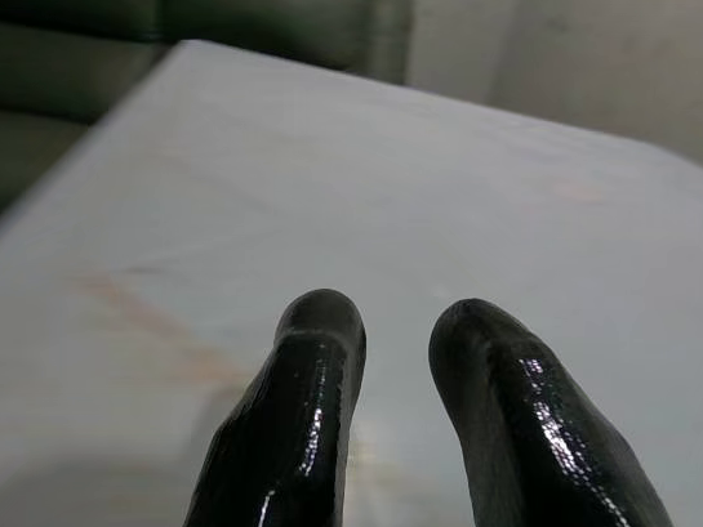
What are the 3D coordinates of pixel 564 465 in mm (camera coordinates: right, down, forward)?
(25, 23, 59)

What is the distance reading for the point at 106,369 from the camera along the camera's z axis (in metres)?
0.167

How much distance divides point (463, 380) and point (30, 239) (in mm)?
209

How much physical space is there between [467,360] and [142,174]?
0.273 meters

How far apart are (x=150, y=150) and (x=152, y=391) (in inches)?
8.80

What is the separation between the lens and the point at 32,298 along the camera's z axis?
190mm

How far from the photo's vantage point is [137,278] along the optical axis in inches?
8.46

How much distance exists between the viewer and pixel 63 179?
279 millimetres

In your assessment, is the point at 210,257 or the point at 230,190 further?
the point at 230,190

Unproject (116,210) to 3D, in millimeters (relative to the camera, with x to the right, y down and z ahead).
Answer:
(-116, -26, 263)

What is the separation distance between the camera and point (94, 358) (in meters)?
0.170

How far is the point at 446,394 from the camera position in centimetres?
9.6

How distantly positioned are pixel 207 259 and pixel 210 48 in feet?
1.811

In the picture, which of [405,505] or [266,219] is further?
[266,219]

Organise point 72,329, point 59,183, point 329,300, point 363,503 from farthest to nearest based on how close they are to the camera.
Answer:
point 59,183 → point 72,329 → point 363,503 → point 329,300

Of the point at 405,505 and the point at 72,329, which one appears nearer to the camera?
the point at 405,505

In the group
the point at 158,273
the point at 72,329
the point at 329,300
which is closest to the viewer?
the point at 329,300

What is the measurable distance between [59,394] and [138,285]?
0.065 metres

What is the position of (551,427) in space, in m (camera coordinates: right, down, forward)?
(0.024, 0.020, 0.063)

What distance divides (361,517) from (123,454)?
6.7 centimetres

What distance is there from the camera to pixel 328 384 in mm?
70

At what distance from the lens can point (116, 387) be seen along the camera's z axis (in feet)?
0.530

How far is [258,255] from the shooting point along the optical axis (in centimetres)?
25.4
